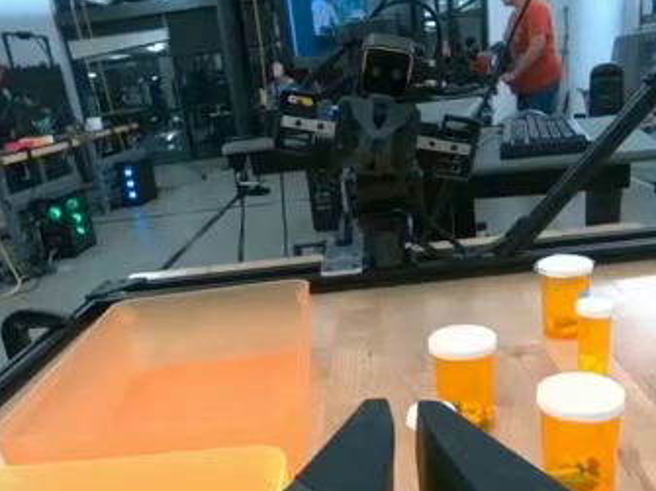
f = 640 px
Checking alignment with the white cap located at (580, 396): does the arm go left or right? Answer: right
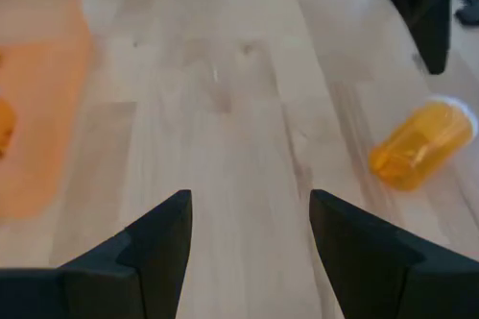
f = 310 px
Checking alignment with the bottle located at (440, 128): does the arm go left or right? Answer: right
